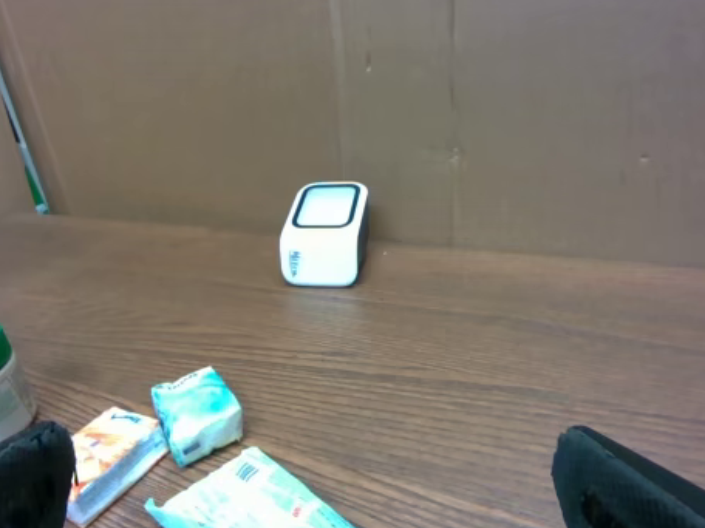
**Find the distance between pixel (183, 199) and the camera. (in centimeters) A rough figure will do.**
around 82cm

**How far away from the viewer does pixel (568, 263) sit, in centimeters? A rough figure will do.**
around 58cm

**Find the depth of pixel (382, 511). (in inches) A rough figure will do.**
around 12in

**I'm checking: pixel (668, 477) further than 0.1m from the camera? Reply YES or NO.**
NO

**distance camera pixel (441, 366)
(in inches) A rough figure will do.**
around 17in

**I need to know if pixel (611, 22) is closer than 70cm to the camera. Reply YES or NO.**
YES

